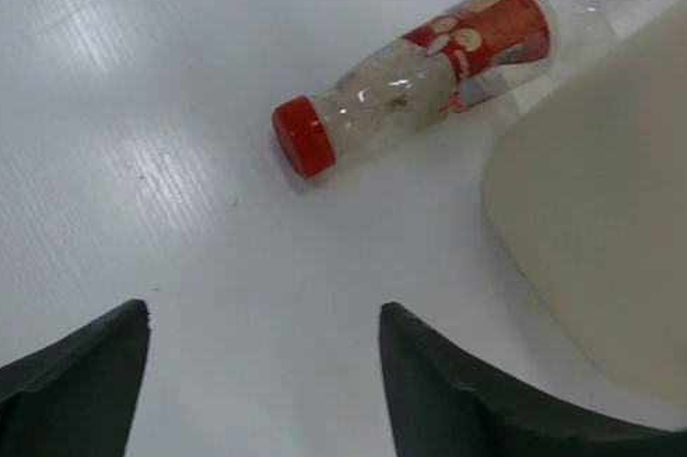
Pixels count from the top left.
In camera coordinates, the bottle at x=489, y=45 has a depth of 27 cm.
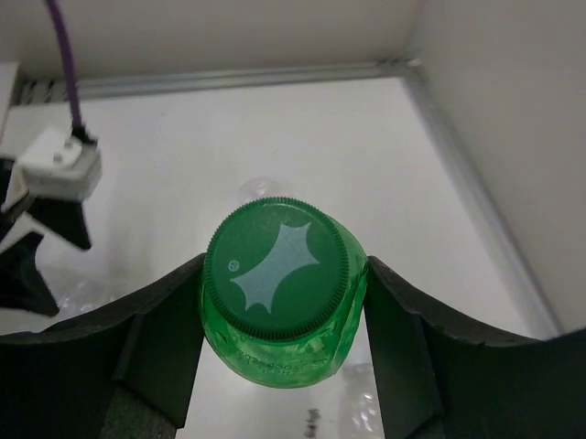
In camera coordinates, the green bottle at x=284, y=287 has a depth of 11 cm.
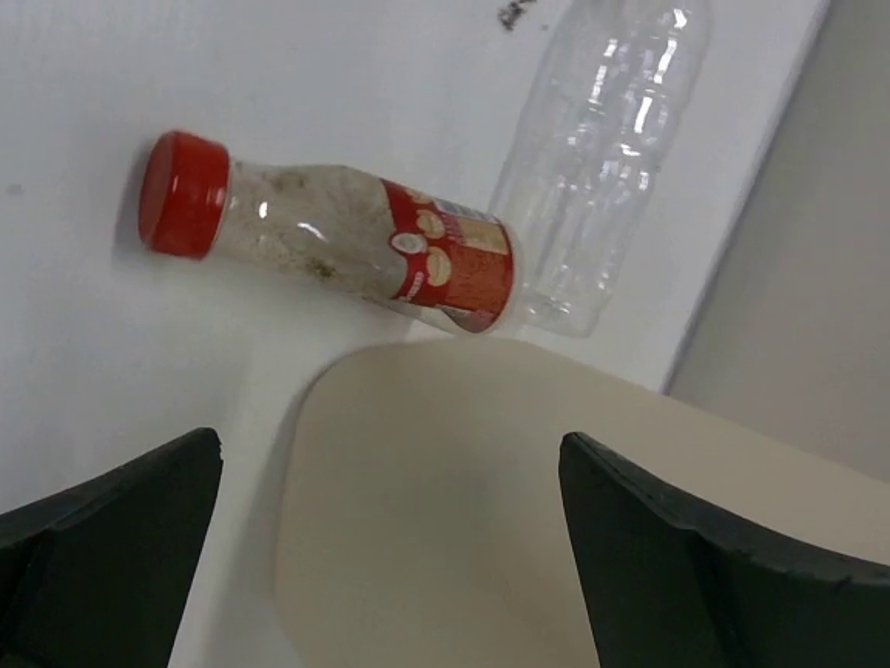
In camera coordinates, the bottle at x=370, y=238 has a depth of 22 cm.
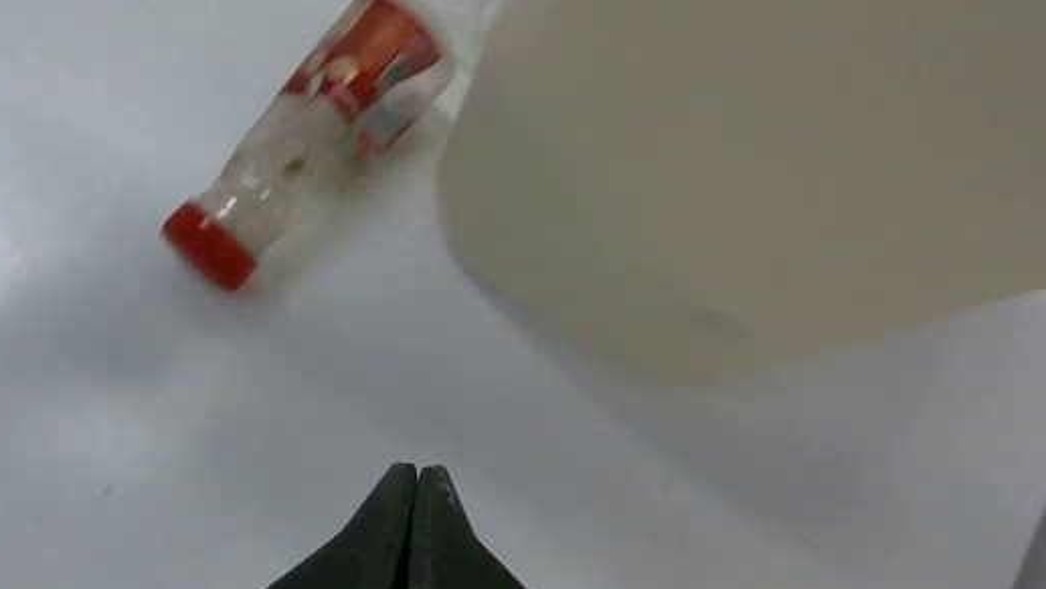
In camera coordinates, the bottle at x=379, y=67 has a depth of 33 cm.
